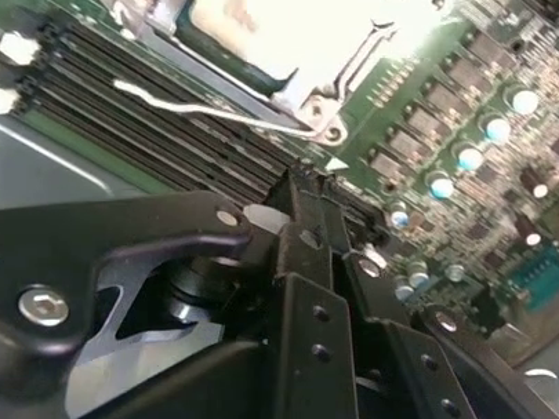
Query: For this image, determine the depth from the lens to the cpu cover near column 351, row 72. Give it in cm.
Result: 18.9 centimeters.
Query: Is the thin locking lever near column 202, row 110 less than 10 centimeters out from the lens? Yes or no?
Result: No.
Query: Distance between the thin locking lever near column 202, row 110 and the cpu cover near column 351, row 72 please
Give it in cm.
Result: 5.5 centimeters.
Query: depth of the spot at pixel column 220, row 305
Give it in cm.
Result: 11.0 centimeters.
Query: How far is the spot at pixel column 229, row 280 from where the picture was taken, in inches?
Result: 4.3 inches.
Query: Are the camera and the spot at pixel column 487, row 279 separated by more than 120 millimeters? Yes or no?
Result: Yes.
